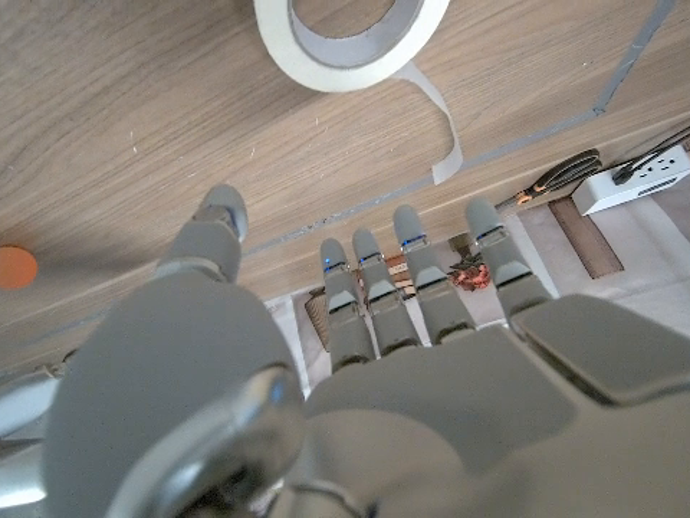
closer to camera (the roll seen at (352, 33) vs the orange ball seen at (9, 266)) ... The roll.
closer to camera (the point at (62, 141) vs the point at (638, 66)) ... The point at (62, 141).
closer to camera (the point at (250, 251) vs the point at (555, 46)) ... The point at (555, 46).
closer to camera (the point at (39, 347) vs the point at (155, 25)) ... The point at (155, 25).
depth at the point at (555, 170) ... 19.9 inches.
